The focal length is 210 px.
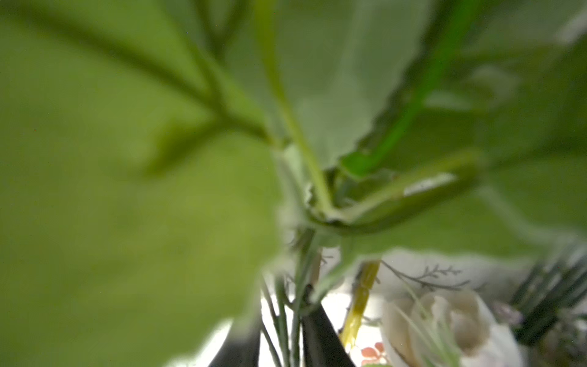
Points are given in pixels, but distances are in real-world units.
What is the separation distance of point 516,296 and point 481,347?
0.047m

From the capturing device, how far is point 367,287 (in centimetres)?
11.0

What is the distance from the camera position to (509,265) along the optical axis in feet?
0.370

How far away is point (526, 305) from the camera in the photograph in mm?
117

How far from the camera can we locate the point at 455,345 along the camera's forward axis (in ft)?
0.320

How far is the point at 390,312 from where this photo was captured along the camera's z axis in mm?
113

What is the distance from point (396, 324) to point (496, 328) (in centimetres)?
4.3

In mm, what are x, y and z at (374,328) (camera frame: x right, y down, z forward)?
(51, 79, 115)

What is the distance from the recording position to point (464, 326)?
100 millimetres

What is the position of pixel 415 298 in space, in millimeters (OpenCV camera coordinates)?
(71, 60, 109)

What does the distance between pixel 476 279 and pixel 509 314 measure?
2.8 centimetres

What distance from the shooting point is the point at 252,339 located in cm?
6.4

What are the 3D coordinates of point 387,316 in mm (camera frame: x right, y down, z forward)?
(58, 71, 114)

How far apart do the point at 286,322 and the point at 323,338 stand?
28 mm

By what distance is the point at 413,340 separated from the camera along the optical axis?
0.105 m

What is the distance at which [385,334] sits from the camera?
114 millimetres
